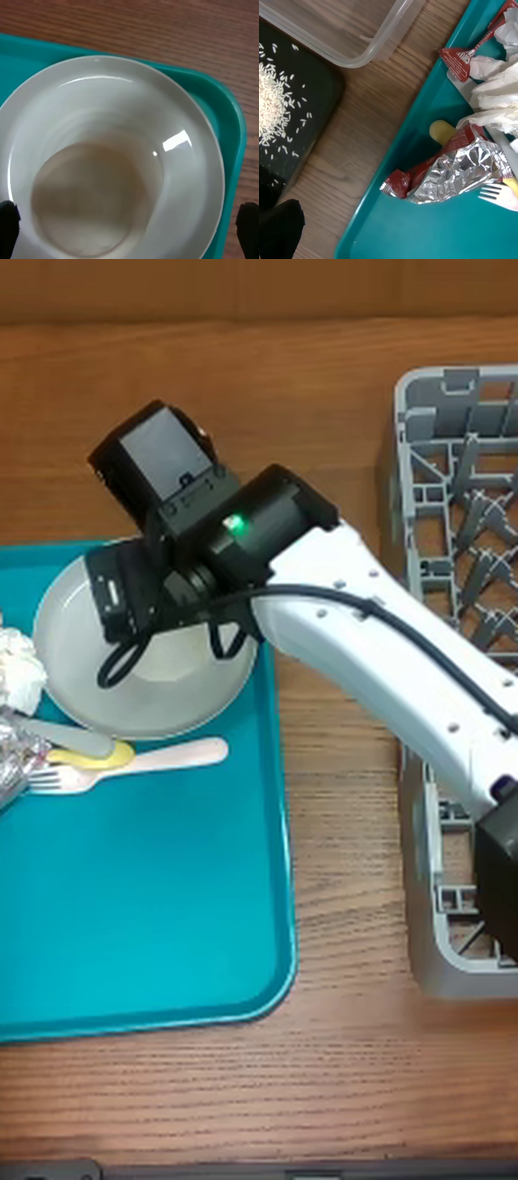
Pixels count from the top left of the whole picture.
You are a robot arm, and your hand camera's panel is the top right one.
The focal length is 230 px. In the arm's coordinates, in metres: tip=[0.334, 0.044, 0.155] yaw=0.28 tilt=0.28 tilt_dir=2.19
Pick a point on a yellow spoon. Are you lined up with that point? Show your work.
Yellow spoon: pixel (439, 131)
Spot straight below the gripper: (428, 134)
Error right in the image ≈ 0.012 m
Error up in the image ≈ 0.005 m
Image right, in the arm's axes = (cos(yaw), sin(yaw)) = (cos(0.28), sin(0.28)) = (0.961, 0.276)
Image up, in the arm's axes = (-sin(yaw), cos(yaw)) = (-0.276, 0.961)
Move = error right * image right + error up * image up = 0.012 * (0.961, 0.276) + 0.005 * (-0.276, 0.961) = (0.010, 0.008) m
Target = tip + move = (0.334, 0.044) + (0.010, 0.008) = (0.344, 0.052) m
Length of the move = sqrt(0.010^2 + 0.008^2) = 0.013 m
Lined up (within 0.02 m)? 0.013 < 0.02, so yes
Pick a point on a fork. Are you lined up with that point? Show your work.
Fork: pixel (495, 194)
Spot straight below the gripper: (428, 134)
Error right in the image ≈ 0.074 m
Error up in the image ≈ -0.062 m
Image right, in the arm's axes = (cos(yaw), sin(yaw)) = (cos(0.28), sin(0.28)) = (0.961, 0.276)
Image up, in the arm's axes = (-sin(yaw), cos(yaw)) = (-0.276, 0.961)
Move = error right * image right + error up * image up = 0.074 * (0.961, 0.276) + (-0.062) * (-0.276, 0.961) = (0.088, -0.039) m
Target = tip + move = (0.334, 0.044) + (0.088, -0.039) = (0.422, 0.005) m
Length of the move = sqrt(0.088^2 + (-0.039)^2) = 0.096 m
Lined up (within 0.02 m)? 0.096 >= 0.02, so no
